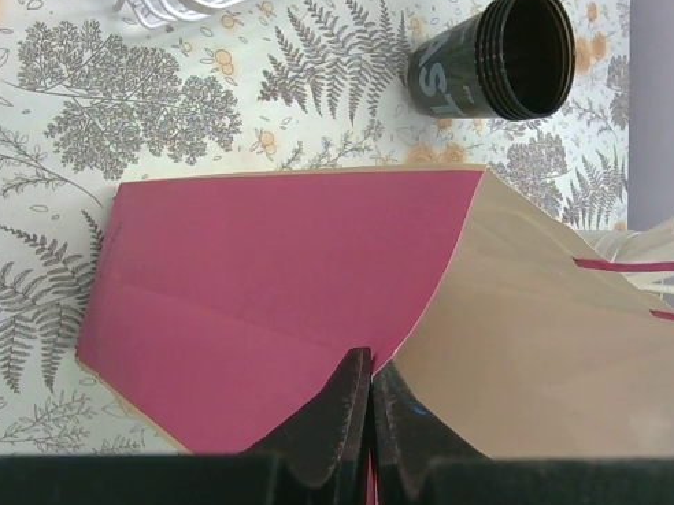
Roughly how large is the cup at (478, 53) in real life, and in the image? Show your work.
Physical span ≈ 12.8 cm
Endpoints: (413, 53), (574, 53)
Apparent span = 574 - 413 = 161 px
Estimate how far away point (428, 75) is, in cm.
42.9
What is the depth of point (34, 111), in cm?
30.1
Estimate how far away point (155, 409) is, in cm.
22.6
